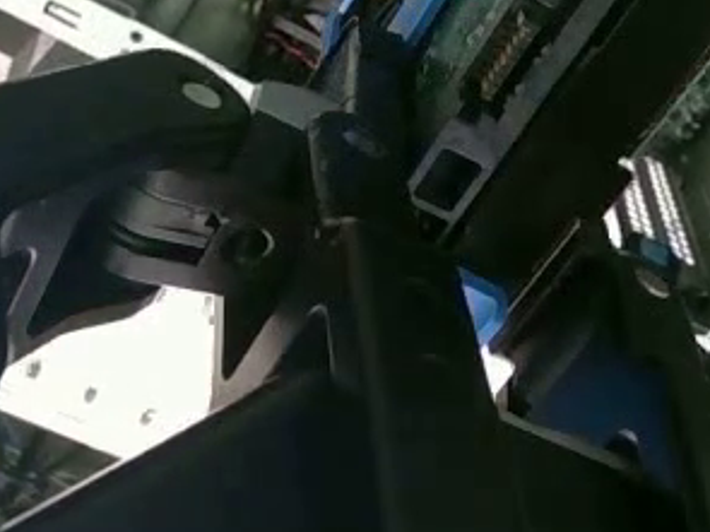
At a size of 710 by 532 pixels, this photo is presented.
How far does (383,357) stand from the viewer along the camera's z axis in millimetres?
83

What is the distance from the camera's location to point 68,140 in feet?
0.315

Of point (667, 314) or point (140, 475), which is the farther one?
point (667, 314)

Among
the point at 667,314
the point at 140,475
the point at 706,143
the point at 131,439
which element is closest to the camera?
the point at 140,475

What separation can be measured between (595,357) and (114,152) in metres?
0.062

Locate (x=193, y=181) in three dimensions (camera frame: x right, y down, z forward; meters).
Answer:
(-0.019, -0.010, 0.113)

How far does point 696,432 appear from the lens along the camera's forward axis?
9.6 centimetres

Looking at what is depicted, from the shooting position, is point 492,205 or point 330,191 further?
point 492,205

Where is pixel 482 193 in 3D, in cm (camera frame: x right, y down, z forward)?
(1.8, -1.0, 13.3)

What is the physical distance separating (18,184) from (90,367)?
57.0 cm

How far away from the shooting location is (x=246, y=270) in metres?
0.116

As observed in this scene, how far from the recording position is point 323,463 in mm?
81

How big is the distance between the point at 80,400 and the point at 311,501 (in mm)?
609

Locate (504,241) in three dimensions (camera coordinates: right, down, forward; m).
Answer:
(0.021, -0.004, 0.137)

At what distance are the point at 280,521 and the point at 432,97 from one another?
0.264ft

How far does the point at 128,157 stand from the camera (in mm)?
102

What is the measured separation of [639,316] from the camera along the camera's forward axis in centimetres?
11.7

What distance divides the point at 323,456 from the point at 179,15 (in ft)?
0.901

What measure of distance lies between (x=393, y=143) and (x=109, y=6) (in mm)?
190

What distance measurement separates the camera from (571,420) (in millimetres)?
117

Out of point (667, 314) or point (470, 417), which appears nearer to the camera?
point (470, 417)

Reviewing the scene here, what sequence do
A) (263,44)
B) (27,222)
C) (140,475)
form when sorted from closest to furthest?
(140,475) → (27,222) → (263,44)

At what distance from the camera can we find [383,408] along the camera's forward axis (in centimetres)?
7.9
